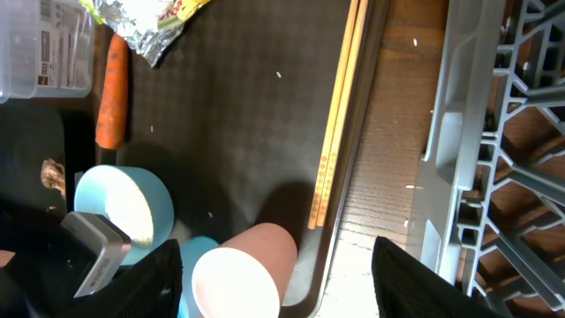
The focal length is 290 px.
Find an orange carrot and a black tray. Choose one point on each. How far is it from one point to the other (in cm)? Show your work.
Orange carrot: at (112, 114), depth ≈ 32.3 cm
Black tray: at (230, 109), depth ≈ 29.4 cm
Offset across the image ≈ 13.9 cm
Depth offset = 32.3 - 29.4 = 2.9 cm
Distance = √(offset across the image² + depth offset²) = √(13.9² + 2.9²) = 14.2 cm
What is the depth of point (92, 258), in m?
0.169
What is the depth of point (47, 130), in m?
0.398
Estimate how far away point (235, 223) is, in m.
0.311
